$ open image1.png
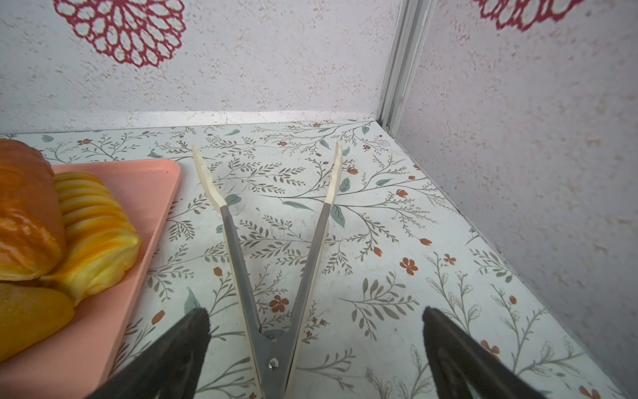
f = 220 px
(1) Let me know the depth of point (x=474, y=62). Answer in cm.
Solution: about 31 centimetres
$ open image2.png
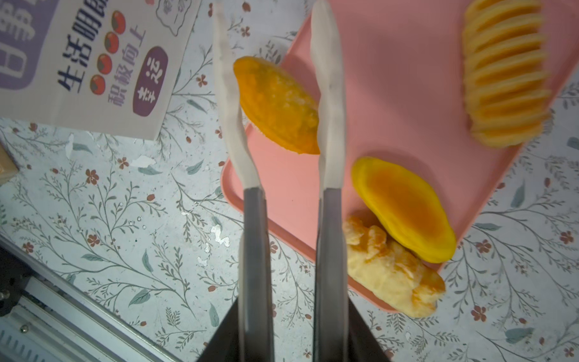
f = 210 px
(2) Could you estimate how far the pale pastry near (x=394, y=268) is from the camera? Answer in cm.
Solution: about 20 centimetres
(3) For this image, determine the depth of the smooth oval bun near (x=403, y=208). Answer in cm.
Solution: about 21 centimetres
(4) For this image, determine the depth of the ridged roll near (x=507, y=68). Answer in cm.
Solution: about 20 centimetres
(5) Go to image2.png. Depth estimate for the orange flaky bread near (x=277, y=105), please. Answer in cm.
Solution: about 20 centimetres
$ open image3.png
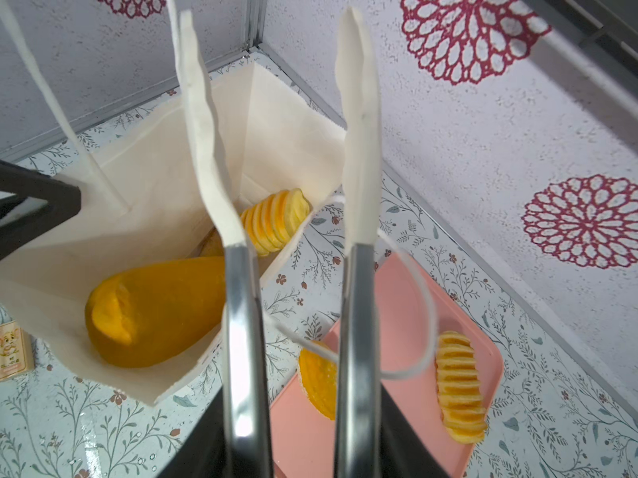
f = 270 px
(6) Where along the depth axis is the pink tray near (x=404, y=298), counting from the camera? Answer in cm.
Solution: about 49 centimetres
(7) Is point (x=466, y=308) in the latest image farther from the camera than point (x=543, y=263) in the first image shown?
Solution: yes
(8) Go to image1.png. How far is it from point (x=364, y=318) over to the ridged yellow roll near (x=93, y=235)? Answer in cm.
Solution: about 22 centimetres
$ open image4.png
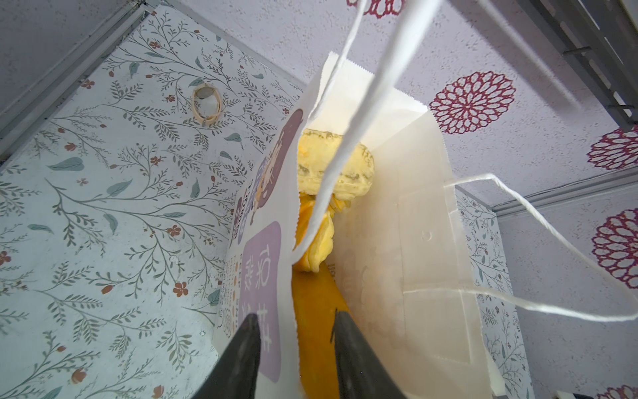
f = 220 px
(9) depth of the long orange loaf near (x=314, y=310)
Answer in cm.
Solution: about 19 centimetres
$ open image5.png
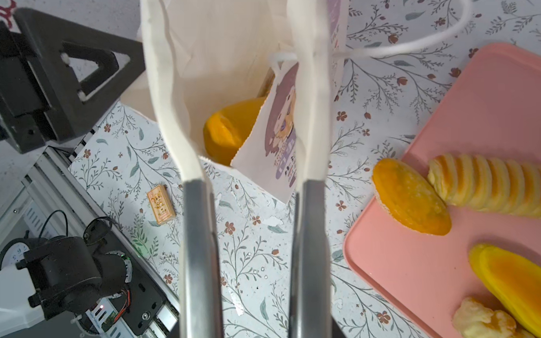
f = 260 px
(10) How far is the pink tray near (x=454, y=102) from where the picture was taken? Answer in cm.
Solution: about 40 centimetres
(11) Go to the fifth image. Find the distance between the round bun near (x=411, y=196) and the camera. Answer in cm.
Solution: about 33 centimetres
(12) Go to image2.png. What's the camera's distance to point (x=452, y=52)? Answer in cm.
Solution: about 23 centimetres
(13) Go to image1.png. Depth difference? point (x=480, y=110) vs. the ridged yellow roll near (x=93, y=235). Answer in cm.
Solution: about 13 centimetres
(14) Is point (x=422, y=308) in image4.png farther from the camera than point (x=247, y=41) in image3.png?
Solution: no
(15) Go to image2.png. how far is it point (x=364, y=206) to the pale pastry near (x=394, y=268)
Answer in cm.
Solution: about 7 centimetres
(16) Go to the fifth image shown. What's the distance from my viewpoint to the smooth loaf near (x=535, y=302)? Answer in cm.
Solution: about 30 centimetres
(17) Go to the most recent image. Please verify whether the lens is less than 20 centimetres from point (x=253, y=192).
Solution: no
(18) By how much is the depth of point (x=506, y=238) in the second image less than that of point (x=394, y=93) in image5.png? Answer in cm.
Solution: 18 centimetres
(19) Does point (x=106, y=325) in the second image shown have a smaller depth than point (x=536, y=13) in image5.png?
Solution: yes
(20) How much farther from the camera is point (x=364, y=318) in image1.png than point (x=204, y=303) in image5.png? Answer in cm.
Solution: 12 centimetres
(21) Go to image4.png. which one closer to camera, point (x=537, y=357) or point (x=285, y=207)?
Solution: point (x=285, y=207)
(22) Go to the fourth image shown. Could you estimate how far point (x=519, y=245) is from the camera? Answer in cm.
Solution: about 73 centimetres
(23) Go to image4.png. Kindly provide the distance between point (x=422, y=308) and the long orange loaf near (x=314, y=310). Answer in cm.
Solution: about 8 centimetres
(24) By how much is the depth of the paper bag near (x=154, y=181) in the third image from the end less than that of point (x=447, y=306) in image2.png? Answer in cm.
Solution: 5 centimetres
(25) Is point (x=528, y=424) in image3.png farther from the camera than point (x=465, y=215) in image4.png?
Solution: no
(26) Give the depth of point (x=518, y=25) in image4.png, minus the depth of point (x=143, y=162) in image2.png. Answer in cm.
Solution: 13 centimetres
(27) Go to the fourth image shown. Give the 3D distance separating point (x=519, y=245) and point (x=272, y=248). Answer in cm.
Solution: about 96 centimetres
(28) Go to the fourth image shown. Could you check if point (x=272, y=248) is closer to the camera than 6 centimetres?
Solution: no
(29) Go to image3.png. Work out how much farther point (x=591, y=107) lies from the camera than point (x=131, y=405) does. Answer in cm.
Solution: about 5 centimetres
